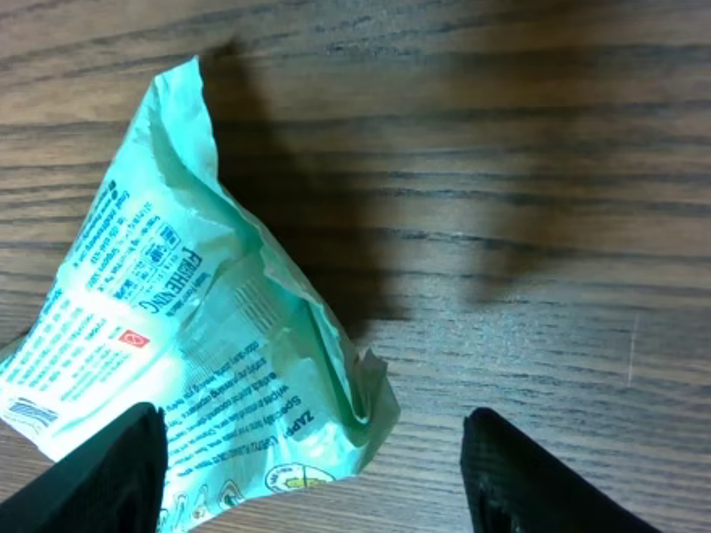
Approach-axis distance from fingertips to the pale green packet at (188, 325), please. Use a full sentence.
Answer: Along the gripper's pointing direction, the pale green packet at (188, 325) lies ahead of the fingertips by 0.5 in.
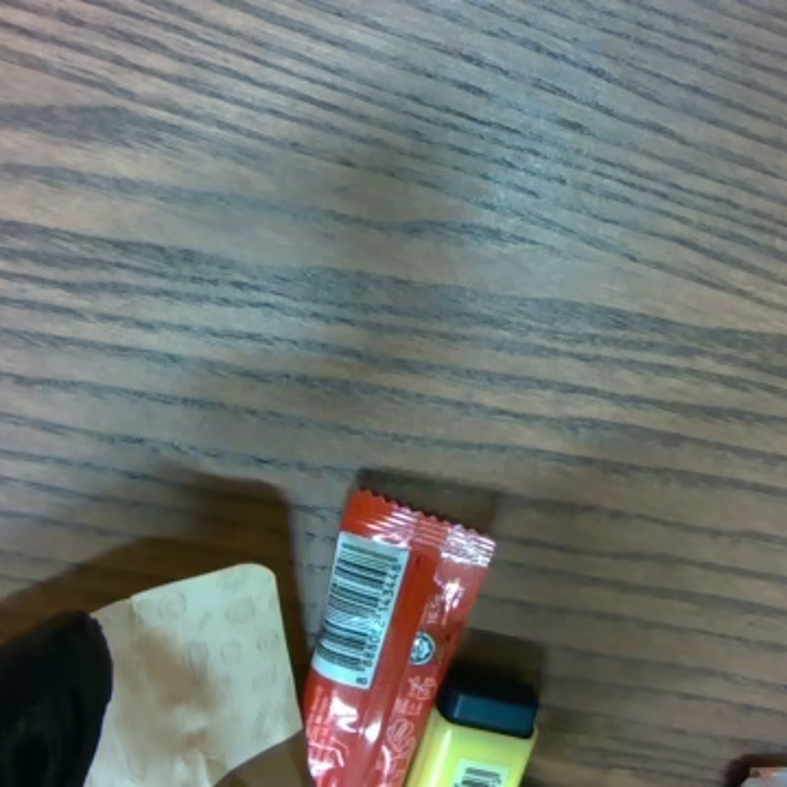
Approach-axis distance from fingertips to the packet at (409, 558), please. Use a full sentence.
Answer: Along the gripper's pointing direction, the packet at (409, 558) lies ahead of the fingertips by 2.1 in.
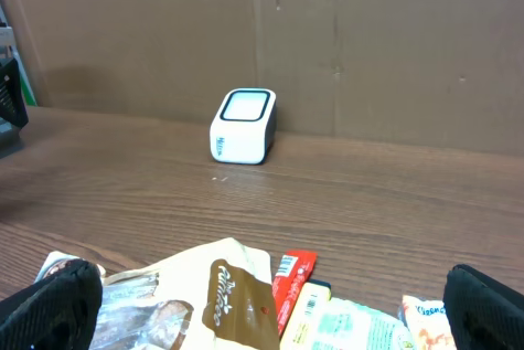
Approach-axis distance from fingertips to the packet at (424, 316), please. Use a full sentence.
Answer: Along the gripper's pointing direction, the packet at (424, 316) lies ahead of the fingertips by 4.7 in.
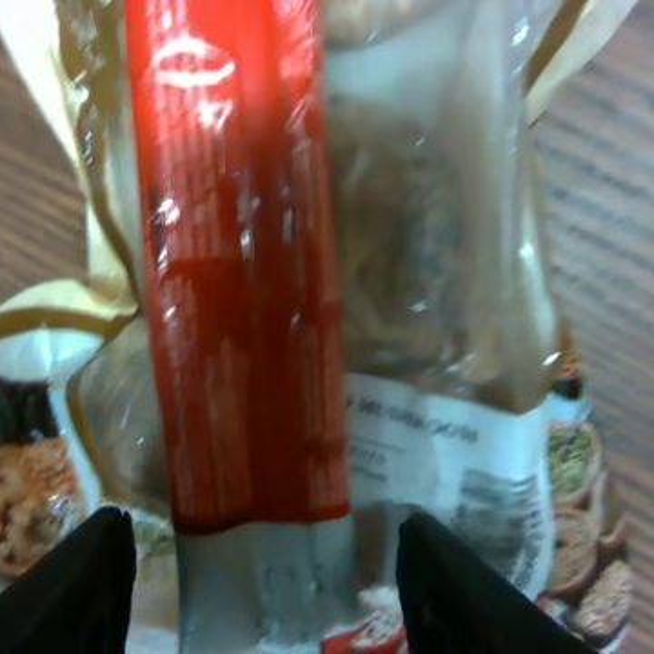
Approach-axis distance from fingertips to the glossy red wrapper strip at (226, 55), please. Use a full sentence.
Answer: Along the gripper's pointing direction, the glossy red wrapper strip at (226, 55) lies ahead of the fingertips by 0.8 in.
